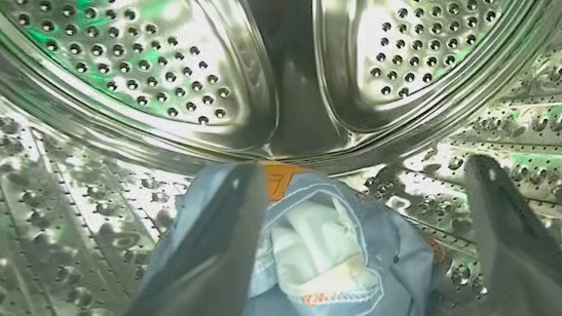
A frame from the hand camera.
1. Tell me the distance from the camera to point (431,14).
16.3 inches
2. What distance is point (178,123) from the camera at?
19.4 inches
3. Depth estimate for point (460,83), please.
17.4 inches
4. Less than 9 inches between the lens and point (133,239)? Yes or no?
no
5. What's the range from the camera to point (25,65)?
17.8 inches
6. How far away does point (352,280) sit from the point where this was shot?
10.0 inches
